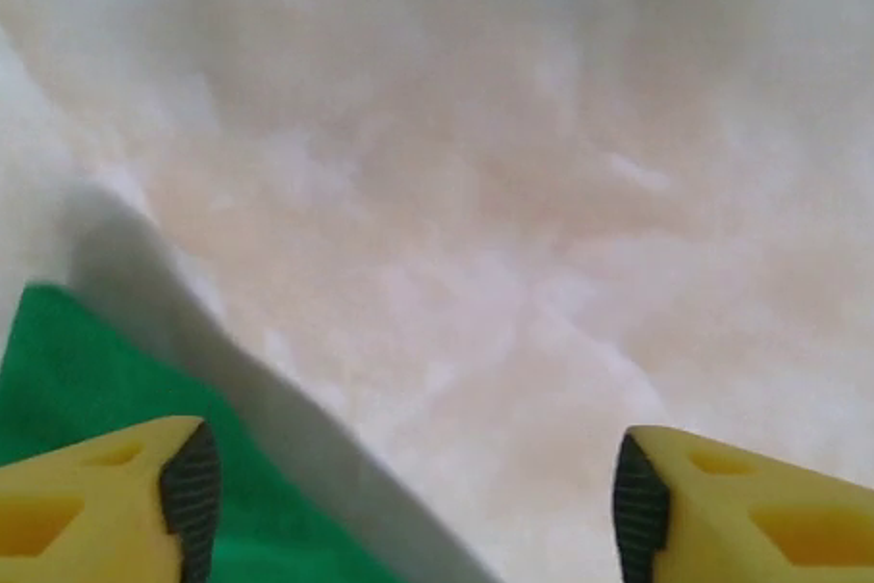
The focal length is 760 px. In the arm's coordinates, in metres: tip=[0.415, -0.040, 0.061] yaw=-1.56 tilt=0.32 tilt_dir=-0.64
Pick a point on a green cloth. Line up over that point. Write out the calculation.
Green cloth: pixel (289, 576)
Going straight down, the gripper lands at: (362, 306)
Error right in the image ~ -0.016 m
Error up in the image ~ -0.056 m
Image right, in the arm's axes = (cos(yaw), sin(yaw)) = (cos(-1.56), sin(-1.56)) = (0.011, -1.000)
Image up, in the arm's axes = (-sin(yaw), cos(yaw)) = (1.000, 0.011)
Move = error right * image right + error up * image up = -0.016 * (0.011, -1.000) + (-0.056) * (1.000, 0.011) = (-0.056, 0.015) m
Target = tip + move = (0.415, -0.040) + (-0.056, 0.015) = (0.359, -0.025) m
Length of the move = sqrt((-0.056)**2 + 0.015**2) = 0.058 m
Already lined up (within 0.02 m)? 0.058 >= 0.02, so no
